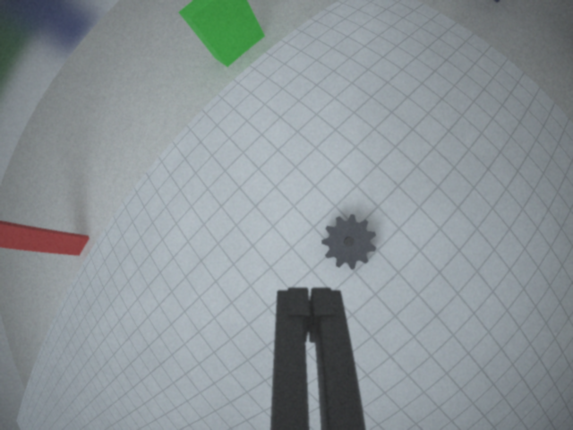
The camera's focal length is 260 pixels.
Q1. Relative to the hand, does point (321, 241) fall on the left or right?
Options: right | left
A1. right

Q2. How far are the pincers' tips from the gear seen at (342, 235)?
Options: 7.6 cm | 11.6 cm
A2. 7.6 cm

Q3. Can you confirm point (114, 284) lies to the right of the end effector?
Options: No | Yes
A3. No

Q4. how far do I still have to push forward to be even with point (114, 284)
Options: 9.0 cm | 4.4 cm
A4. 9.0 cm

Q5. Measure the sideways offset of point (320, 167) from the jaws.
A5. right: 1.5 cm

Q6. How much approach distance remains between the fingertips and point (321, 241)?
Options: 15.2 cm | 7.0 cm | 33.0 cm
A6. 7.0 cm

